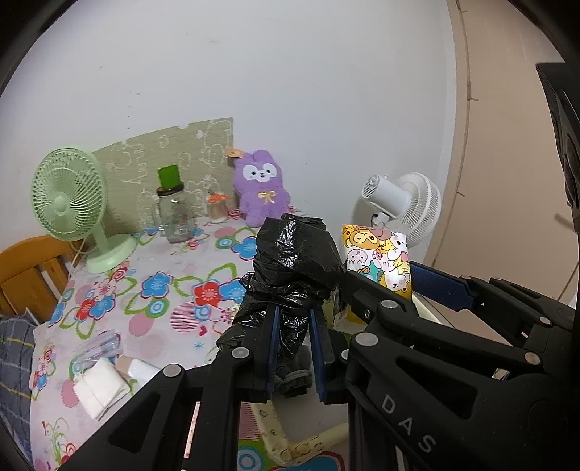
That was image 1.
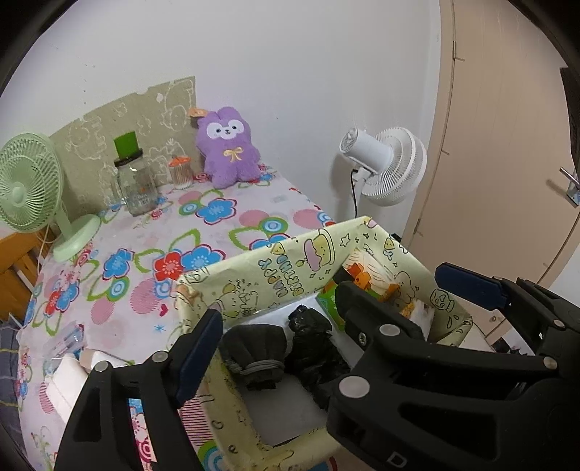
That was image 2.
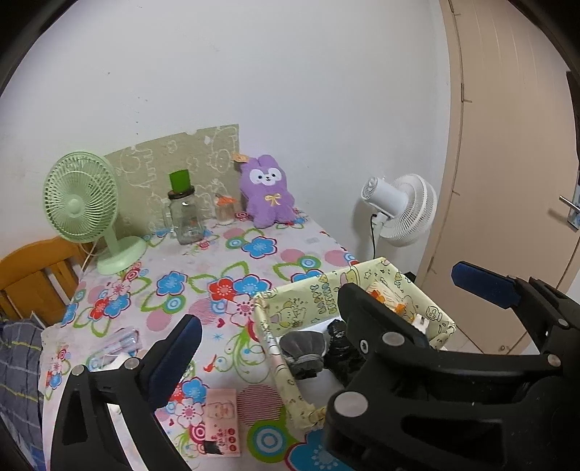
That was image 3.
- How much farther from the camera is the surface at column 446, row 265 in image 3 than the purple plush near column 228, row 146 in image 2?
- 63.5 cm
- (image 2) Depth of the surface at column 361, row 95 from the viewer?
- 62.4 cm
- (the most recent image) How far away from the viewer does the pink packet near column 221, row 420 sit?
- 19.5 cm
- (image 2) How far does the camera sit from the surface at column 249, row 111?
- 52.2 cm
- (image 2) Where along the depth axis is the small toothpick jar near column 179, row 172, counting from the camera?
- 46.6 cm
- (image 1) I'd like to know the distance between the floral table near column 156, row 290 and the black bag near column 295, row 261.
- 37.6 cm
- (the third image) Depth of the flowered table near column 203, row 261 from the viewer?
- 47.7 cm
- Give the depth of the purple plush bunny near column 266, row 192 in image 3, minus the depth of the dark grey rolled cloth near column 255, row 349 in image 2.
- 40.9 cm
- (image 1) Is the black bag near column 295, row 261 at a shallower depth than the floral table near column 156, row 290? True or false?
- true
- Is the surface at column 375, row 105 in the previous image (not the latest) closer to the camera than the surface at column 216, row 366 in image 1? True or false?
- false
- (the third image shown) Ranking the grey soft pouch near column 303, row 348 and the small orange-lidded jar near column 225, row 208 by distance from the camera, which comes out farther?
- the small orange-lidded jar
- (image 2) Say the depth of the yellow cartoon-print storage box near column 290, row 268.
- 20.7 cm
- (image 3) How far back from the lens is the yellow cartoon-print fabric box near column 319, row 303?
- 29.0 cm
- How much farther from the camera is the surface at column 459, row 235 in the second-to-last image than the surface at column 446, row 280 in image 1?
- 79.6 cm
